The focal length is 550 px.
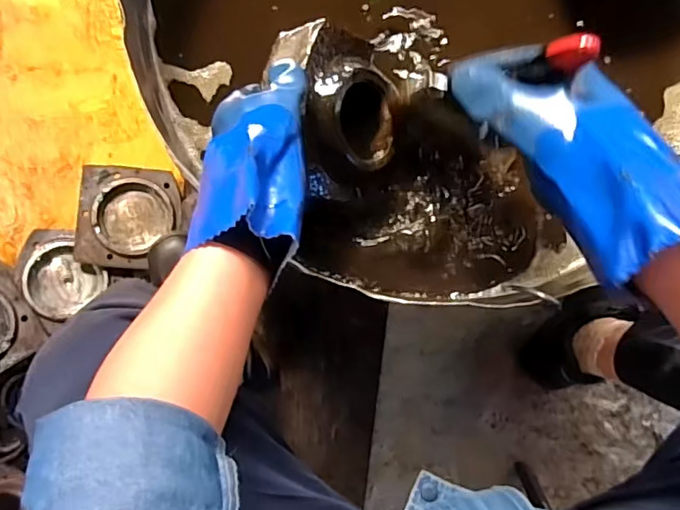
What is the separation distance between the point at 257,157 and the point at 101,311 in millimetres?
173

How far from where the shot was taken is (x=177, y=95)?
0.54 meters

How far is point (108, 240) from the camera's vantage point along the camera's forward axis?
33.14 inches

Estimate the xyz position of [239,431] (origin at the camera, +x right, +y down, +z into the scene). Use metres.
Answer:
(-0.077, 0.135, 0.408)

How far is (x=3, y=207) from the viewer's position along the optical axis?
0.91 metres

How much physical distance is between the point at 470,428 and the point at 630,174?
0.63m

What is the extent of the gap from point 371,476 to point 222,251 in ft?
2.06

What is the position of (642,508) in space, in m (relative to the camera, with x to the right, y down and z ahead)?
(0.248, 0.210, 0.454)

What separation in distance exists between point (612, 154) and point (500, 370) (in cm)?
58.6

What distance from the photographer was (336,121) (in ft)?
1.59

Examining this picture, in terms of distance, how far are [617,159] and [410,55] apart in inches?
10.41

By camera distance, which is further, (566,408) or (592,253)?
(566,408)

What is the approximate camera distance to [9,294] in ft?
2.63

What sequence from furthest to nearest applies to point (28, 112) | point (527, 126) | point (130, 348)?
point (28, 112) > point (527, 126) > point (130, 348)

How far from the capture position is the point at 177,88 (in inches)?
21.25

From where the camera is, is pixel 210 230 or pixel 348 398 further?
pixel 348 398

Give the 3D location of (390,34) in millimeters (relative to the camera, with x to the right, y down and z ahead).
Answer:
(48, -213, 539)

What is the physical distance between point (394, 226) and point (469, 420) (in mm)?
453

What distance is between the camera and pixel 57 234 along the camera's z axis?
2.777 feet

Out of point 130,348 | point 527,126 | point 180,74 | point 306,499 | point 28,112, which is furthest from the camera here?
point 28,112

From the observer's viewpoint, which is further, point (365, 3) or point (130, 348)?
point (365, 3)

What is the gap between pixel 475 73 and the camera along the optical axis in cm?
40.2

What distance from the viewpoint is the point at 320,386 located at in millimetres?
867
